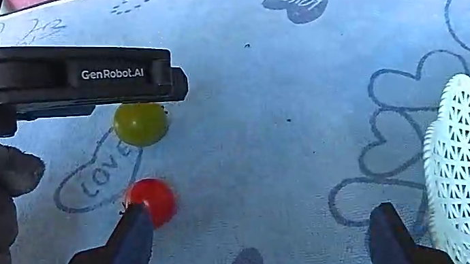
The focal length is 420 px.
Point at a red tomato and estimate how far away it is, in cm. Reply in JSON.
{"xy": [153, 192], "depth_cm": 22.0}
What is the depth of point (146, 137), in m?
0.265
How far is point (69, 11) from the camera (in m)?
0.501
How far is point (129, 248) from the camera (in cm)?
10.1
